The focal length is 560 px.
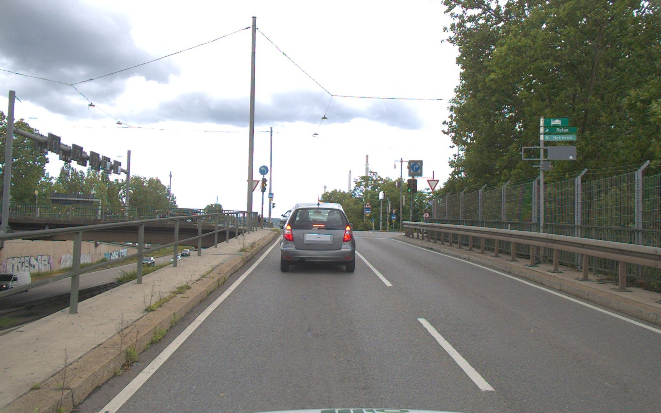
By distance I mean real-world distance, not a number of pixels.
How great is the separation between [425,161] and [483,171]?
1212 centimetres

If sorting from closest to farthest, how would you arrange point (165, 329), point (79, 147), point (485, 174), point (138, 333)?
point (138, 333) < point (165, 329) < point (485, 174) < point (79, 147)

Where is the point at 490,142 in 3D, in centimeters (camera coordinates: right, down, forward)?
(641, -241, 2307)

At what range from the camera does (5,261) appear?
65.0 meters

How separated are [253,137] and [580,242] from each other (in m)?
23.1

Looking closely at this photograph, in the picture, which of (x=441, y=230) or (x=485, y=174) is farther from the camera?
(x=485, y=174)

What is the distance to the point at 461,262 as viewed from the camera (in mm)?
15641

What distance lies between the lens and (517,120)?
2480 centimetres

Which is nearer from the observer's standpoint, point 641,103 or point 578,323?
point 578,323

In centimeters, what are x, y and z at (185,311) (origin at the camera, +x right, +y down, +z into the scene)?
(-200, 137, 738)

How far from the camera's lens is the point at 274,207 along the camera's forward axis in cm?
6337

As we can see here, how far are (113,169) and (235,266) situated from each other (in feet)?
156

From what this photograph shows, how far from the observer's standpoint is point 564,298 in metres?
9.60

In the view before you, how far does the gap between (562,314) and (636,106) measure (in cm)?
920

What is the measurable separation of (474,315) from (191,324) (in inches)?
155

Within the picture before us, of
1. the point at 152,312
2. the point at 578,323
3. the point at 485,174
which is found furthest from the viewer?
the point at 485,174

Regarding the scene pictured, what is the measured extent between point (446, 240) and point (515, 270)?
11.9 metres

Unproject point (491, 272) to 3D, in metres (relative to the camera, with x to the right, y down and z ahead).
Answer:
(3.73, 1.58, 13.34)

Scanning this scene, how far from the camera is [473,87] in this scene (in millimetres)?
25365

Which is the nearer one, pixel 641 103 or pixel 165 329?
pixel 165 329

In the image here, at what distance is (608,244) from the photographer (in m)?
10.1

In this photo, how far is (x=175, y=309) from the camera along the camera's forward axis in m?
7.18

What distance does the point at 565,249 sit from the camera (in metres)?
11.8
